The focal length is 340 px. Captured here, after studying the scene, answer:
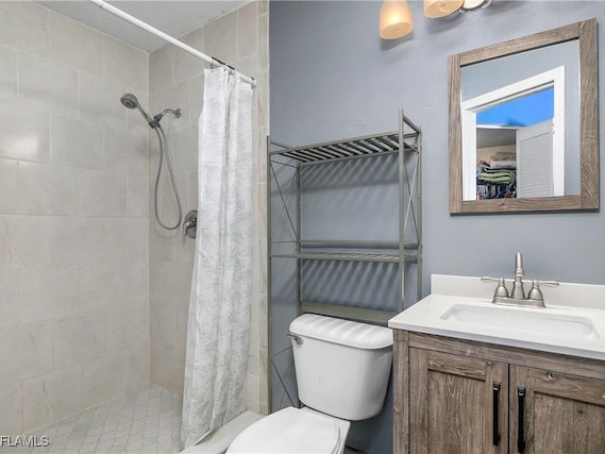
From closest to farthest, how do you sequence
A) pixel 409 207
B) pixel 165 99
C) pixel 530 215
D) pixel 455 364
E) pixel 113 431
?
1. pixel 455 364
2. pixel 530 215
3. pixel 409 207
4. pixel 113 431
5. pixel 165 99

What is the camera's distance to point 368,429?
1538mm

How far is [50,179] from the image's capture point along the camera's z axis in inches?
75.6

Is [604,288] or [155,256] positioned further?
[155,256]

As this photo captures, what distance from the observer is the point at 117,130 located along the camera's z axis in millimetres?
2236

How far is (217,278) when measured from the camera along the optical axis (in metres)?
1.59

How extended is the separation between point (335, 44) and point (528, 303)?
1.44 metres

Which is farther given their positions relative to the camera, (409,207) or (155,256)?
(155,256)

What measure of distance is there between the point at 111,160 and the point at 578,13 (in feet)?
8.06

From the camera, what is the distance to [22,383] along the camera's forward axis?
180cm

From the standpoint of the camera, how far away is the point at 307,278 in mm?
1776

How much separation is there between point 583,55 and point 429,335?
1100 mm

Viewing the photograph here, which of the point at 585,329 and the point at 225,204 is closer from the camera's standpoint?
the point at 585,329

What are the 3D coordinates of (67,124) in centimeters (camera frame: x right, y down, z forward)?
(-136, -59, 200)

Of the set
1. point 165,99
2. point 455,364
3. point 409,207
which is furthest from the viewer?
point 165,99

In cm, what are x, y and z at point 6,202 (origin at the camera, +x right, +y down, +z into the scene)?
(-149, -12, 176)

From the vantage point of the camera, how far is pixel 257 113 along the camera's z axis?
1.93m

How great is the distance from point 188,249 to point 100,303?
618 millimetres

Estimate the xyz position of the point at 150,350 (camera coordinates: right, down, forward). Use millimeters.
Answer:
(-1064, 865, 2399)

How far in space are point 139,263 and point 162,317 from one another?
40 centimetres

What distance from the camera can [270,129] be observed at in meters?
1.90

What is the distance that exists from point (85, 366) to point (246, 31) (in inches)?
86.0

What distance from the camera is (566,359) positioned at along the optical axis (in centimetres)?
82
